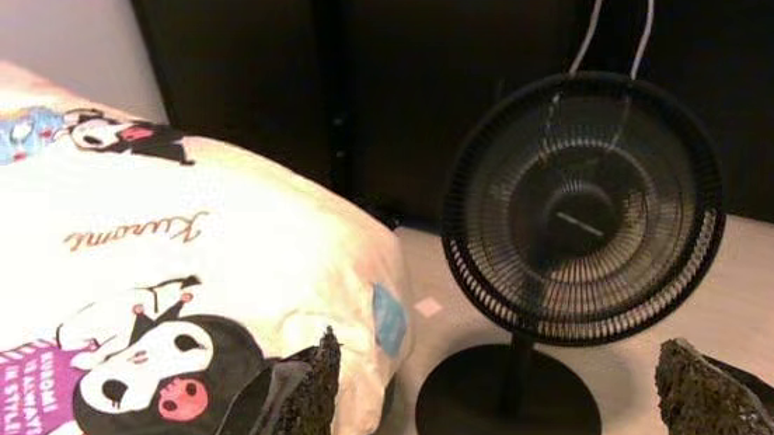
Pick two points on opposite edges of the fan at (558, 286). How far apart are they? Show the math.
True span ≈ 27.4 cm
Edge pixels: (444, 218), (634, 332)
Apparent span = √((634 − 444)² + (332 − 218)²) = 222 px
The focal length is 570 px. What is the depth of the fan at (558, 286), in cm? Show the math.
Distance = focal length × true span / apparent span = 570 × 27.4 / 222 = 70.4 cm
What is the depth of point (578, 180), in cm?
67.2
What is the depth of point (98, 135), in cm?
73.3
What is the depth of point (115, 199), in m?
0.640
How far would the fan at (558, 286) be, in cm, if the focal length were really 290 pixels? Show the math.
Distance = focal length × true span / apparent span = 290 × 27.4 / 222 = 35.8 cm
